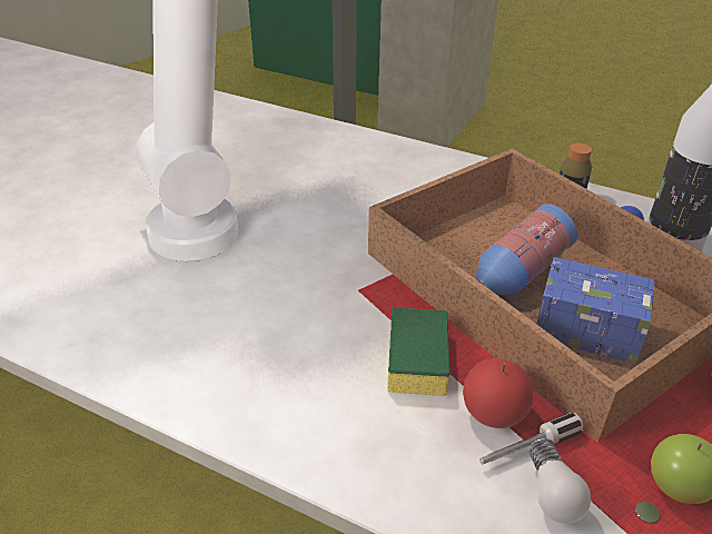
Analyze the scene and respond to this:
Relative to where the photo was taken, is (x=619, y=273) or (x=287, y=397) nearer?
(x=287, y=397)

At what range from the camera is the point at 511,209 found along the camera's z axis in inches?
39.83

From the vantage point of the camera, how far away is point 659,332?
81.5 cm

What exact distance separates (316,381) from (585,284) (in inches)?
12.56

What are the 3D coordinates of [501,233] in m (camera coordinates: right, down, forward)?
(0.202, -0.047, 0.966)

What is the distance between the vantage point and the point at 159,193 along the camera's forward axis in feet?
2.76

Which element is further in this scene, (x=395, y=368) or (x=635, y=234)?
(x=635, y=234)

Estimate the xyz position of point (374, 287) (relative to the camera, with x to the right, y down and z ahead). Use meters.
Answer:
(0.023, 0.026, 0.878)

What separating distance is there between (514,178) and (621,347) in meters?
0.33

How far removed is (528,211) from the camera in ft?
3.31

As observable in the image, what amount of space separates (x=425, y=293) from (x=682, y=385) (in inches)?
11.89

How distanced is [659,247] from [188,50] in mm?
604

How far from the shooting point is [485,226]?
97.8 centimetres

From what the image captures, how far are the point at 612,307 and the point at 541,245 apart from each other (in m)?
0.12

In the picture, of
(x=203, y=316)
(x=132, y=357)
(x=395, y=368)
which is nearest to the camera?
(x=395, y=368)

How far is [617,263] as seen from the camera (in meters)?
0.91

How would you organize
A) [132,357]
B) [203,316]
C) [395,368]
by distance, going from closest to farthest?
[395,368] < [132,357] < [203,316]

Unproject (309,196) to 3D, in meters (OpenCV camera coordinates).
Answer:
(-0.069, -0.106, 1.043)

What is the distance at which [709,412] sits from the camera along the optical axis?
0.73m

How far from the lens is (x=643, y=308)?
2.456ft

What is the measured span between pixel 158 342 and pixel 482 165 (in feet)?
1.62

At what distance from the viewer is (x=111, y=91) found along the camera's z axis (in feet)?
4.33
